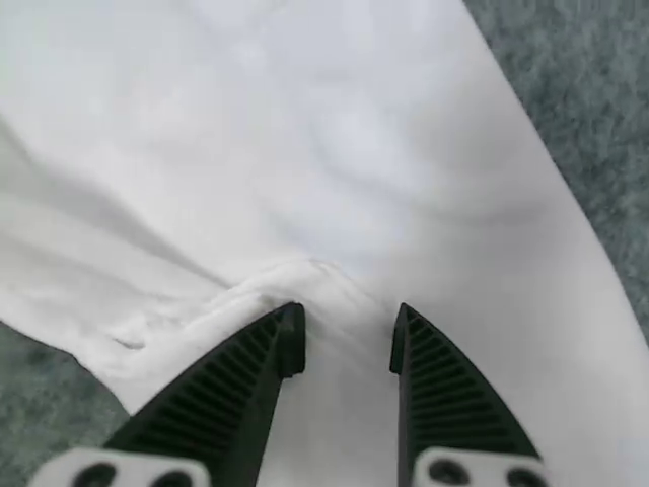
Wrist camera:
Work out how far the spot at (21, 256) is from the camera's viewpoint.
11.1 centimetres or so.
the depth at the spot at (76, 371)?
Estimated at 11.8 centimetres.
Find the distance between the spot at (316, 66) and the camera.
Approximately 11.6 centimetres.
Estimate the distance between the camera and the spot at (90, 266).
Around 11.2 centimetres.
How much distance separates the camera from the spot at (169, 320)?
I'd estimate 11.7 centimetres.
